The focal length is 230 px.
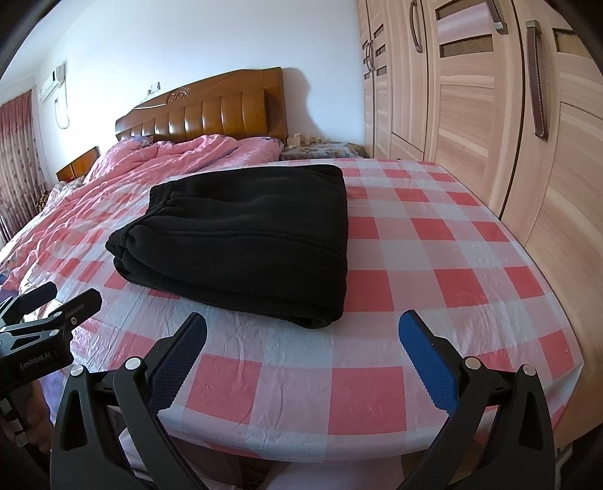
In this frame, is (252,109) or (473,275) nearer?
(473,275)

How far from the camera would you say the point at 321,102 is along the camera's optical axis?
4.895ft

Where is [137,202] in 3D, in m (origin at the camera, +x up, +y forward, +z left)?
(0.126, 0.495, 0.442)

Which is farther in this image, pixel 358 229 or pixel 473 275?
pixel 358 229

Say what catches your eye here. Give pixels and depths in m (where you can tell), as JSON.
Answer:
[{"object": "tall wooden wardrobe", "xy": [490, 113]}, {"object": "pink-and-white checked sheet", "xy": [433, 256], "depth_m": 0.248}]

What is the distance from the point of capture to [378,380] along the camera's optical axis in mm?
150

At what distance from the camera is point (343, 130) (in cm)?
161.6

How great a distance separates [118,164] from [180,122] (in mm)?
699

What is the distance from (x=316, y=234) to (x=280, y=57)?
179.0 cm

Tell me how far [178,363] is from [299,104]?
6.040 feet

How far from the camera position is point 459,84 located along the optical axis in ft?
1.063

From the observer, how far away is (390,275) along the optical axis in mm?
234

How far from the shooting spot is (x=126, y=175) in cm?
100.0

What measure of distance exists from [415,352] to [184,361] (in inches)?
3.93

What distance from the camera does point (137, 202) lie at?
49.5 cm

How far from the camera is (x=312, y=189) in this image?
293 mm

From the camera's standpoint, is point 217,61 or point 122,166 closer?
point 122,166

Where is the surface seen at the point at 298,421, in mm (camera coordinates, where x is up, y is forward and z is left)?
(-121, 132, 3)
